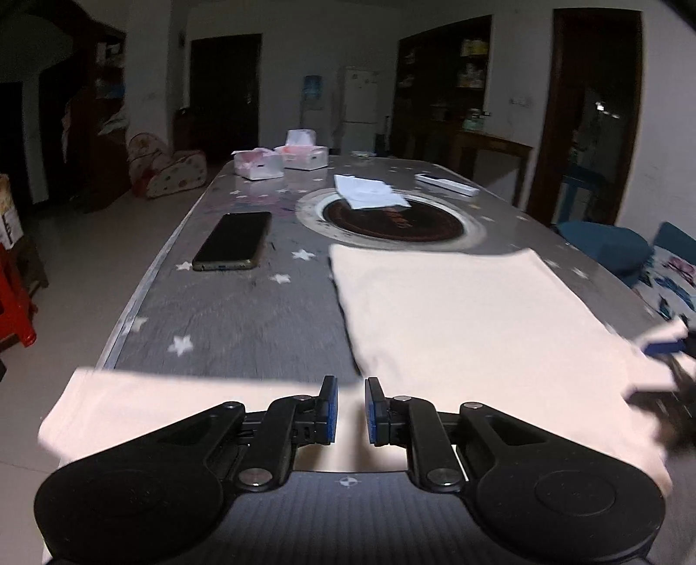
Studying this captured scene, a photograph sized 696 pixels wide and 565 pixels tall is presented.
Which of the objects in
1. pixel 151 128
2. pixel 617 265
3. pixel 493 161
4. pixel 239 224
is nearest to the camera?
pixel 239 224

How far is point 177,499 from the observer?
0.047 m

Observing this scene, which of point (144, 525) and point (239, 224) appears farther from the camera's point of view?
point (239, 224)

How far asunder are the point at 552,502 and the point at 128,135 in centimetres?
437.6

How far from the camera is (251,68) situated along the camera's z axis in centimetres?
347.0

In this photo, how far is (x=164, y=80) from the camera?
262.9 cm

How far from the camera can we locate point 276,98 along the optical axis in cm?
382.0

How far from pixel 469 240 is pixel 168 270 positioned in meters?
0.410

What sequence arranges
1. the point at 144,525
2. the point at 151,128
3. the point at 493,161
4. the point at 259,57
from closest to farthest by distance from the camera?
the point at 144,525, the point at 493,161, the point at 151,128, the point at 259,57

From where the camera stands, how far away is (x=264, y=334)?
0.821ft

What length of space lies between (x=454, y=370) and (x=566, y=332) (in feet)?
0.475

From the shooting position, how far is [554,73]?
1.570 m

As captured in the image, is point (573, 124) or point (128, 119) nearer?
point (573, 124)

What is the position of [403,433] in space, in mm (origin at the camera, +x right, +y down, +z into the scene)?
(18, 42, 99)

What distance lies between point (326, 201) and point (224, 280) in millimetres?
301

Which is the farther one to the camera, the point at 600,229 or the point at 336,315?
the point at 600,229

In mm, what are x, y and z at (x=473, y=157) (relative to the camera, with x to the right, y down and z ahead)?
(1221, -1462, 2790)

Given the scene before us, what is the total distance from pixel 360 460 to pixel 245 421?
0.321 feet

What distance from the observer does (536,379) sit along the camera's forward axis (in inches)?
8.52

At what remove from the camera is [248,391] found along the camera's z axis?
0.647 feet

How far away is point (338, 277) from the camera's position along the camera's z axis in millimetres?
310

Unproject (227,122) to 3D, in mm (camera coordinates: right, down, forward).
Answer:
(-1734, -2592, 3806)

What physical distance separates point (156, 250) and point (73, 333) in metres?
0.858
